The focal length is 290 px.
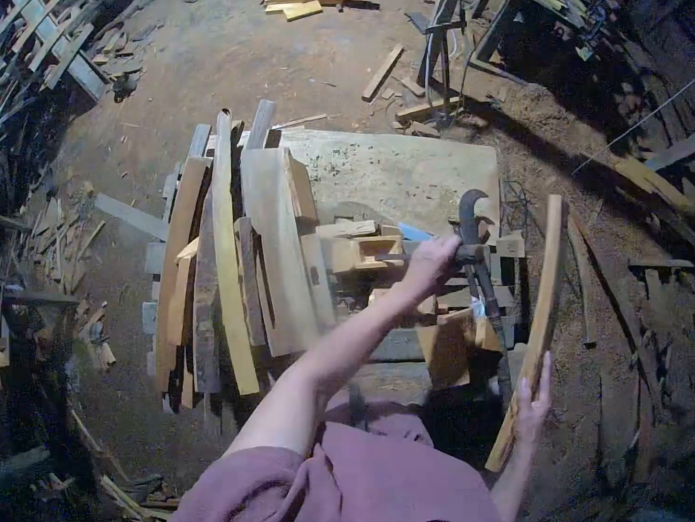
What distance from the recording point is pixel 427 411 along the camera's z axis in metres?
0.586

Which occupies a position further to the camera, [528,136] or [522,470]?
[528,136]

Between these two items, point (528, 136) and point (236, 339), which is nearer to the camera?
point (236, 339)

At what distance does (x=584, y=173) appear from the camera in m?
1.439

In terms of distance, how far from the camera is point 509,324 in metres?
0.603

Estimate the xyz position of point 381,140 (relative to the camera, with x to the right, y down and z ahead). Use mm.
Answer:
(88, -322, 722)

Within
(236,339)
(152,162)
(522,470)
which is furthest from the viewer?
(152,162)

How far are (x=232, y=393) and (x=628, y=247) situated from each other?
2216mm

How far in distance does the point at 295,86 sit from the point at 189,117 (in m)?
0.659

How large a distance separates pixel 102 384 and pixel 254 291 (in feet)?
5.310

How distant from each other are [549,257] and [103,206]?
1.173 meters

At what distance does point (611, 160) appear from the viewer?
1416 millimetres

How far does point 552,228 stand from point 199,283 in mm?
641

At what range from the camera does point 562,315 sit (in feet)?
4.062

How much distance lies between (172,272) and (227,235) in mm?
150

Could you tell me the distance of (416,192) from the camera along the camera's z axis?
0.701 metres

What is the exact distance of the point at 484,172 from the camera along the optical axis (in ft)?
2.355

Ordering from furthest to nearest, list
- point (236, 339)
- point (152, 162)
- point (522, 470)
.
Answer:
point (152, 162) → point (236, 339) → point (522, 470)

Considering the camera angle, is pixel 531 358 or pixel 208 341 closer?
pixel 531 358

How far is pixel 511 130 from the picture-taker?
1460mm

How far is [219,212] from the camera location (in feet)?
1.852

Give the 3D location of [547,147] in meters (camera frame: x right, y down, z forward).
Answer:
(1.313, -0.749, 1.460)

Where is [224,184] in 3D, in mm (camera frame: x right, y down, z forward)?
(-269, -165, 576)
